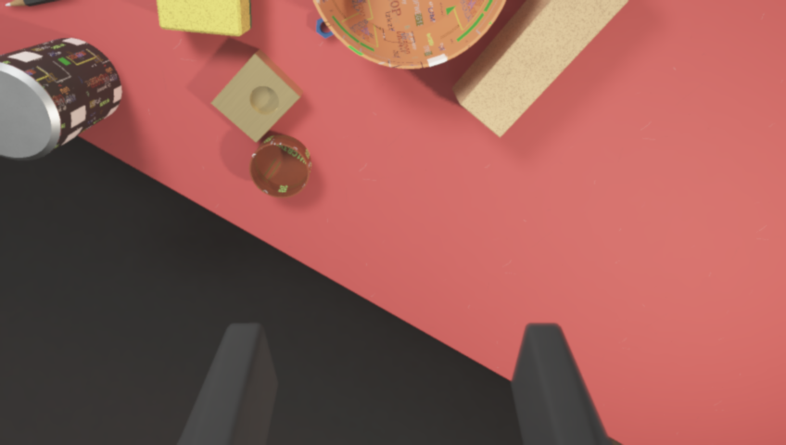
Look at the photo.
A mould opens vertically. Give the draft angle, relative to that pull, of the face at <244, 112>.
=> 90°
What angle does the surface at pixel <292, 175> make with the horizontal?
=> 0°
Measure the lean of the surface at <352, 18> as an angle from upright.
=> 19°
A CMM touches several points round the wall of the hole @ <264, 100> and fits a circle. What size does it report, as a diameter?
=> 3 cm
